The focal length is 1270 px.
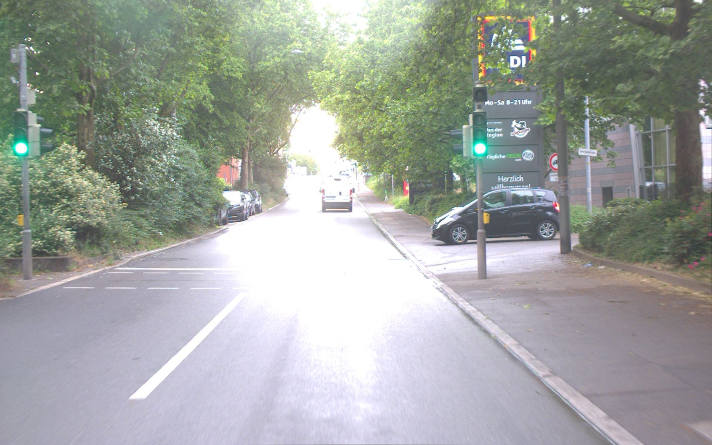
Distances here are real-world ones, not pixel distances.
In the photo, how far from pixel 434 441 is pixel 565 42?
17993 millimetres

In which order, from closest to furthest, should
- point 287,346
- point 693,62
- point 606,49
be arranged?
point 287,346 → point 693,62 → point 606,49

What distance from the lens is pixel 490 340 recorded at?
14.0 meters

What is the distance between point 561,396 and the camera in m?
10.1

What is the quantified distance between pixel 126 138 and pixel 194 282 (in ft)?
42.9

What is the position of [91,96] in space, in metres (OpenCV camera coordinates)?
(-7.04, -3.23, 34.16)

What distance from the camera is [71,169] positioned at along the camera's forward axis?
87.2 feet

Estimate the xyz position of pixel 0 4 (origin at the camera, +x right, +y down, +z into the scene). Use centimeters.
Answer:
(-841, -506, 3030)

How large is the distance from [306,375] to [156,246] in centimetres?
2305

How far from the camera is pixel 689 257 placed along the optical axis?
20307 millimetres

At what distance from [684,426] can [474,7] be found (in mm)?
19690

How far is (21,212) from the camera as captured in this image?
26061 mm

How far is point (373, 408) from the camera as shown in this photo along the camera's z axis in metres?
9.29

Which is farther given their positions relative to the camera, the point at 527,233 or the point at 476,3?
the point at 527,233

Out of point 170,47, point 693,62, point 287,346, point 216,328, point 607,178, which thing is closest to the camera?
point 287,346

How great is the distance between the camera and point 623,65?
23.2m

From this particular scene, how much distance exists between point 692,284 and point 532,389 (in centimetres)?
901

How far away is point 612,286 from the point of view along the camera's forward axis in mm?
20223

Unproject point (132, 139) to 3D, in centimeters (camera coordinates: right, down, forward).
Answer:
(-604, -213, 3465)

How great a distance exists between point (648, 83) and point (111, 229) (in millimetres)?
13056

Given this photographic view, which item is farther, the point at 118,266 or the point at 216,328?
the point at 118,266

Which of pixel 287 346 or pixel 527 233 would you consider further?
pixel 527 233

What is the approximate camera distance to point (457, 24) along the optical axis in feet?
88.8
